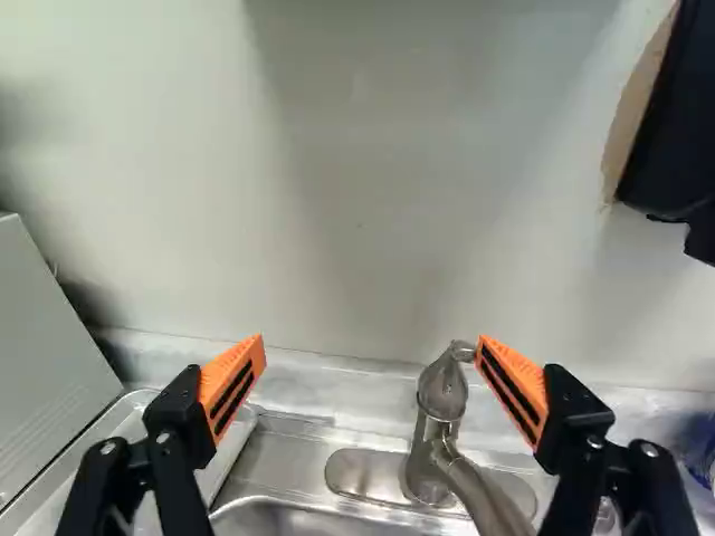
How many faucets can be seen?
There is one faucet.
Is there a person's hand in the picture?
No, there isn't.
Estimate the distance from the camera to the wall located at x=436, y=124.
about 23.5 cm
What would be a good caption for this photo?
A two-fingered gripper reaches toward a metal sink against a pale wall.
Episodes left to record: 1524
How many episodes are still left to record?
There are 1524 episodes left to record.
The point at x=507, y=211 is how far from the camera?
about 26.1 cm
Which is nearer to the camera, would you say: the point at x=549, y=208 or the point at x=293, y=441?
the point at x=549, y=208
